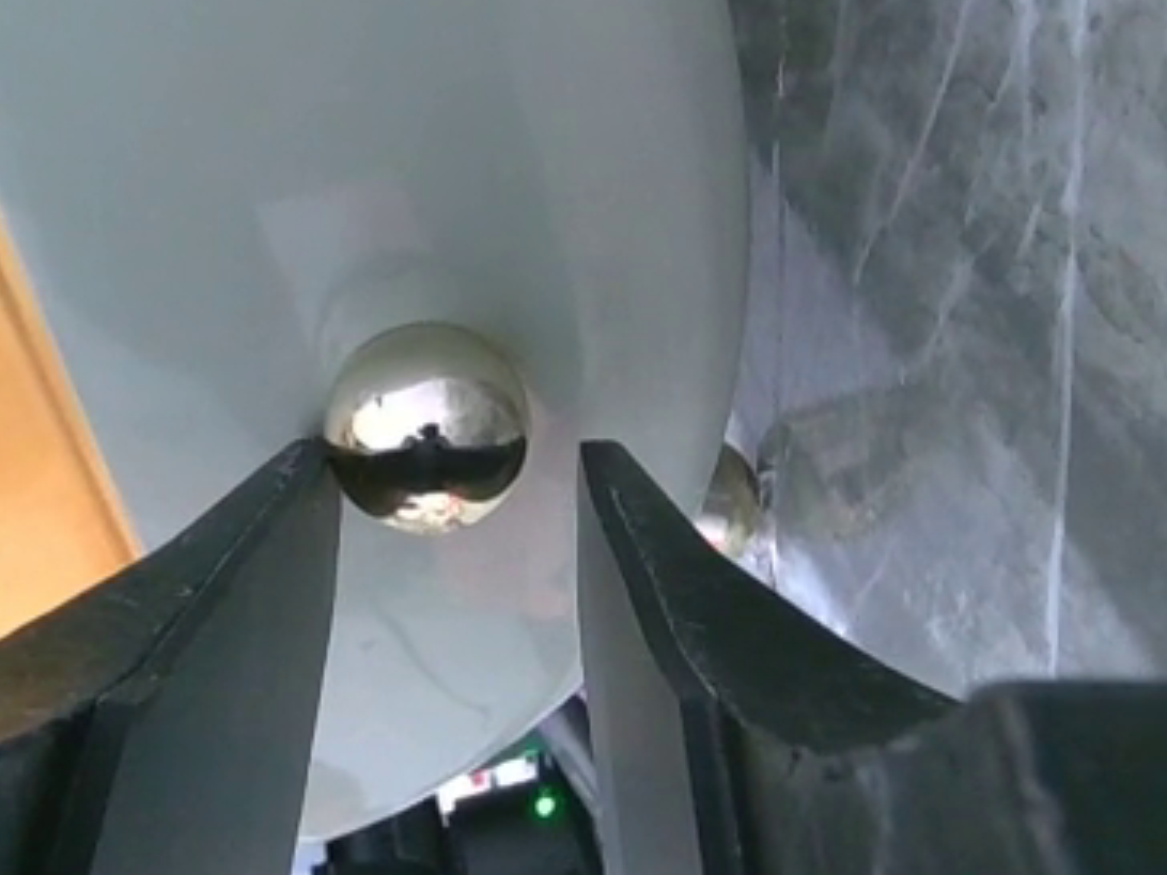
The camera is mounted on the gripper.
The small chrome knob located at (428, 418): how wide? Tell me briefly.
Around 1 inch, I'd say.
